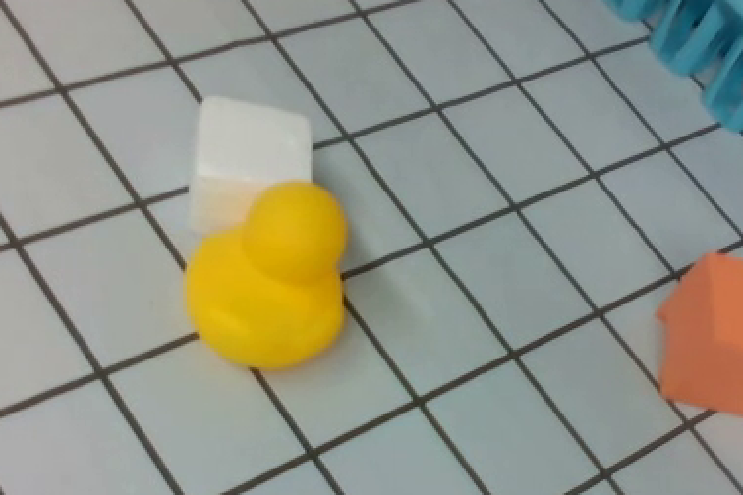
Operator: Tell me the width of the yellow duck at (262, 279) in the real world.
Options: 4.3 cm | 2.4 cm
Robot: 4.3 cm
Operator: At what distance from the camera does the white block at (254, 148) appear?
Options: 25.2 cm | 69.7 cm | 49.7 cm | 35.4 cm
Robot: 35.4 cm
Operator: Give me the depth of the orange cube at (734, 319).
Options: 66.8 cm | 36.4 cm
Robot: 36.4 cm
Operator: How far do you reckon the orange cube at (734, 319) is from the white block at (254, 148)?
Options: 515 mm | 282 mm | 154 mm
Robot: 154 mm
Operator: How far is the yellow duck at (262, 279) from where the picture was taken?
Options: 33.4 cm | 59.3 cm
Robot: 33.4 cm
